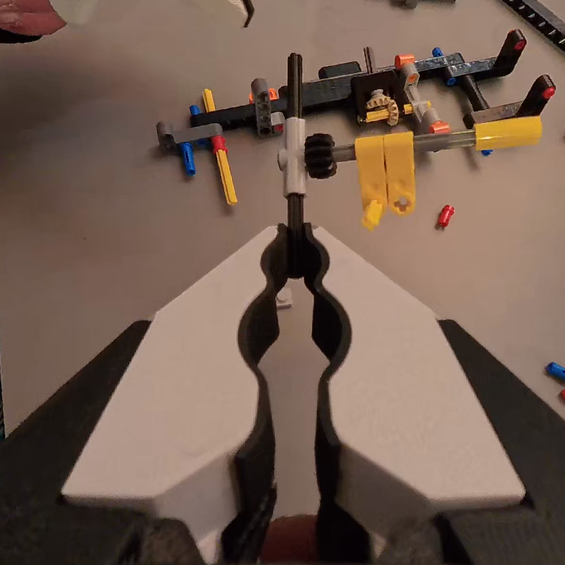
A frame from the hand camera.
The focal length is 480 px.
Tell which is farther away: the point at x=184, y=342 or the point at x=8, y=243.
It's the point at x=8, y=243.
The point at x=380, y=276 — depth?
The camera is 10.7 cm from the point at x=380, y=276.
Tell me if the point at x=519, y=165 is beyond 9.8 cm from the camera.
yes
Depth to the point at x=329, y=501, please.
Roughly 18.7 cm from the viewpoint.
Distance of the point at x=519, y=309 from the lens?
Somewhere near 21.5 cm.
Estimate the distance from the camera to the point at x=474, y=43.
Depth: 27.0 cm.
